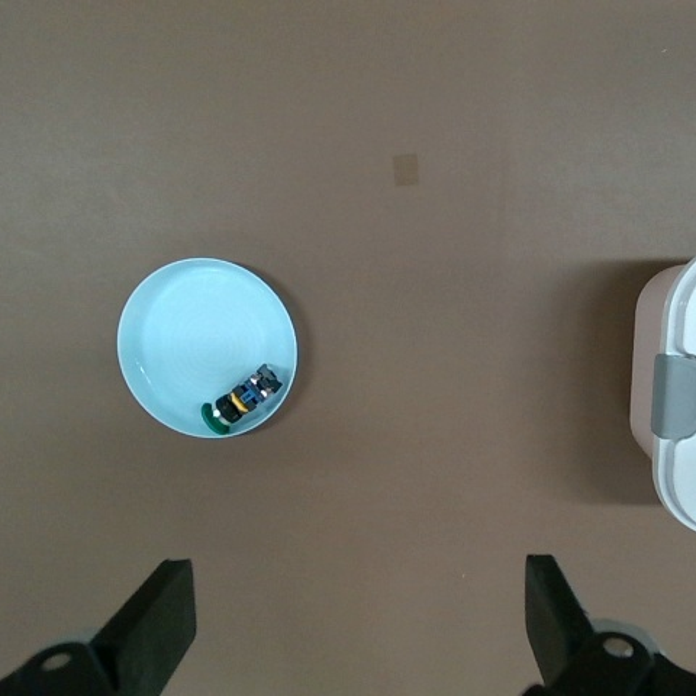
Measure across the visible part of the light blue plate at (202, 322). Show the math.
Real size ≈ 18.4 cm
Opposite edges: (207, 258), (207, 437)
Apparent size = 437 − 258 = 179 px
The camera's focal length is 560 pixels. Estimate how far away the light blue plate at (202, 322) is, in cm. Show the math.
Distance from the camera = focal length × real size / apparent size = 560 × 18.4 / 179 = 57.6 cm
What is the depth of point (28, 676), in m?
0.10
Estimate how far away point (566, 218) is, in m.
0.55
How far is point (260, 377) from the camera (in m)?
0.56
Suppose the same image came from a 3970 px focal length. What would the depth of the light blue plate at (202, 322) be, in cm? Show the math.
Distance from the camera = focal length × real size / apparent size = 3970 × 18.4 / 179 = 408.1 cm
